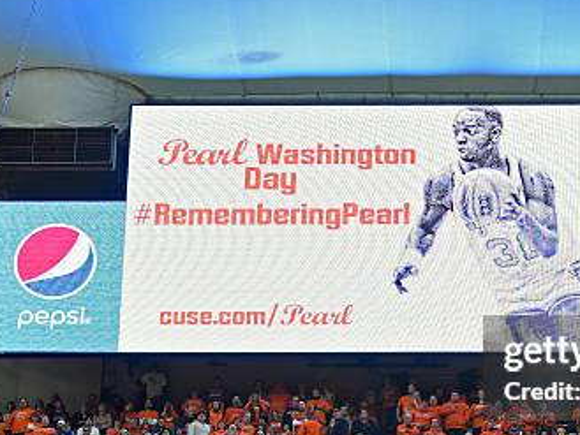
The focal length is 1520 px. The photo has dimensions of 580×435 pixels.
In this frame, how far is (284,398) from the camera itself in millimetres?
29547

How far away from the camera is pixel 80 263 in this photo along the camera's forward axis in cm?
2949

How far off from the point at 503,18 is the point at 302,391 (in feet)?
27.0

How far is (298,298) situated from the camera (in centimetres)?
2865

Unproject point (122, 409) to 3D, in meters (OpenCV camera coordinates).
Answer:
(-3.29, 3.79, 30.23)

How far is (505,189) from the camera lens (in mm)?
28786

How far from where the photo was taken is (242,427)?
89.6 ft

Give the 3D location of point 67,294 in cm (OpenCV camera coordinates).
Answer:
(-422, 148, 2930)

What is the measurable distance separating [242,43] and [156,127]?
7.76 feet

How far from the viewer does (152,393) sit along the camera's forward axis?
30.9 m

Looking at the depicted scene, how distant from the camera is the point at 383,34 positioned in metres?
29.6

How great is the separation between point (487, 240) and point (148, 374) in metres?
7.56

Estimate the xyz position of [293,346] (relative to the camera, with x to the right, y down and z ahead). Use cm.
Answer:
(7, 240, 2846)

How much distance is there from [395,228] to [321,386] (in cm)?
364

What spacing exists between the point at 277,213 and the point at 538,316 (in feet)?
17.4

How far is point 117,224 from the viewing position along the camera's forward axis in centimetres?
2971

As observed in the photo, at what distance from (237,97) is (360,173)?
3.75 metres

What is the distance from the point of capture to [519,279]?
28208 mm
